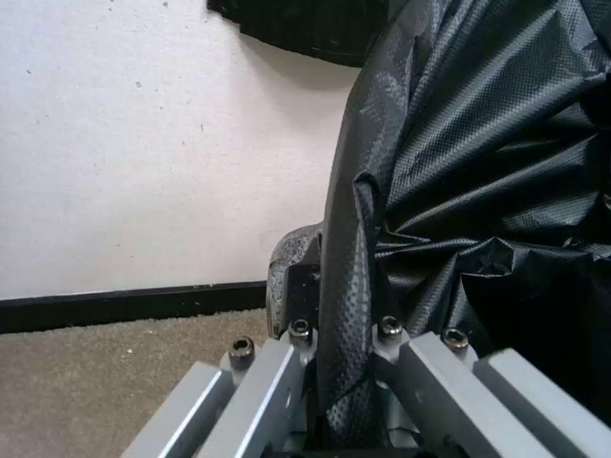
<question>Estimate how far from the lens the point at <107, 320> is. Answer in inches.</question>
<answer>21.3 in</answer>
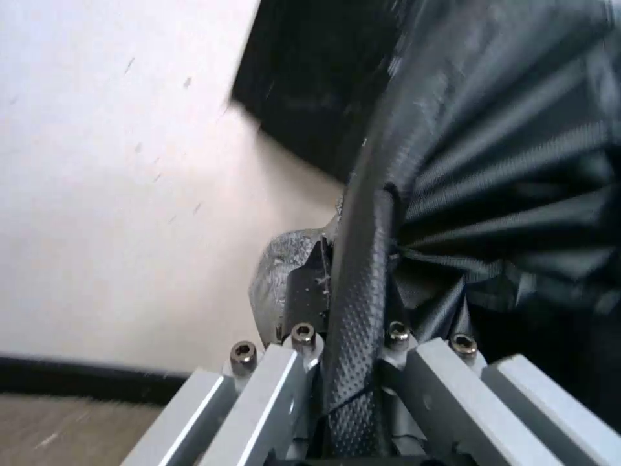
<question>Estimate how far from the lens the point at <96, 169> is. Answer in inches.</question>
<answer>13.8 in</answer>
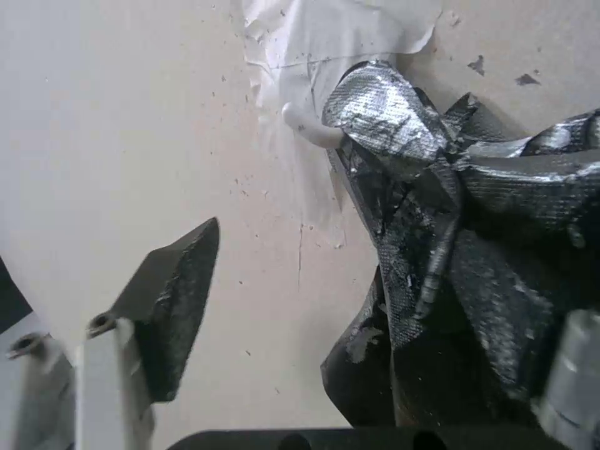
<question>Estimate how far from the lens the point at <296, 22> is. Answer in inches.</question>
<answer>5.5 in</answer>
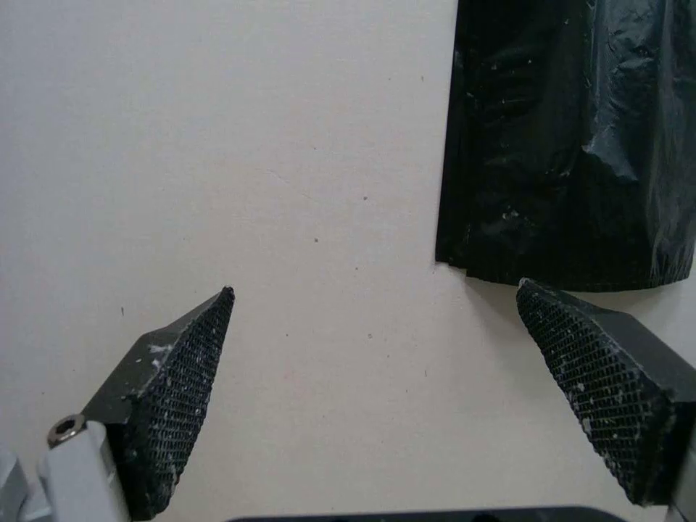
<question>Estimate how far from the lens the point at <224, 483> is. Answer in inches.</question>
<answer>19.8 in</answer>
